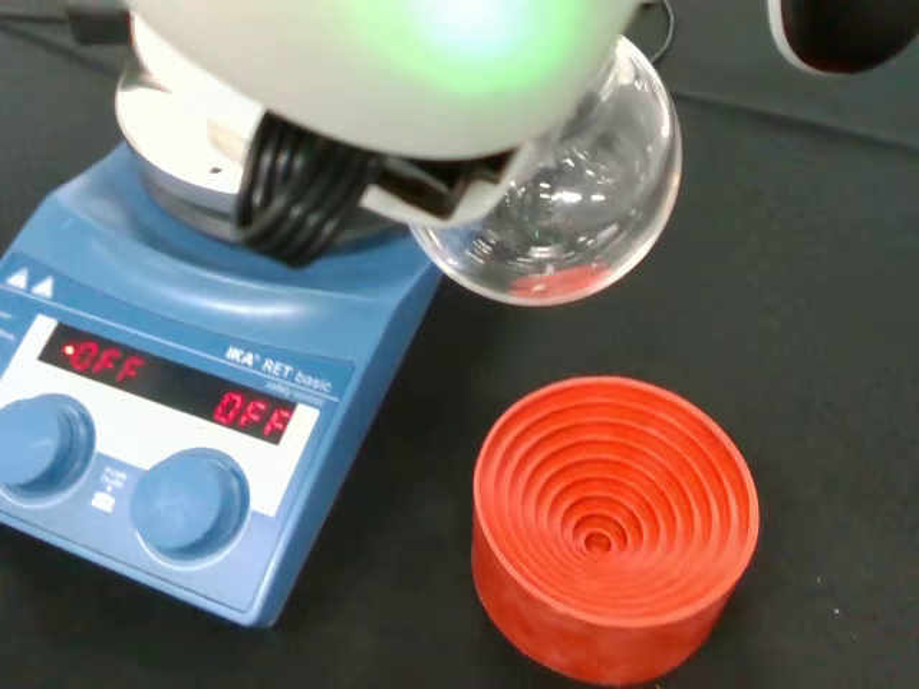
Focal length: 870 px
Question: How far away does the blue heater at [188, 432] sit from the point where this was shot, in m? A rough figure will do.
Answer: 0.31 m

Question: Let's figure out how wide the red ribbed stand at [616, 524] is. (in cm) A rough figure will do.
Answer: 9 cm

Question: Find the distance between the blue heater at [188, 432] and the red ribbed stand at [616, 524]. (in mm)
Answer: 162 mm

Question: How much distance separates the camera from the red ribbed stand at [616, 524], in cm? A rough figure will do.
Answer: 33 cm

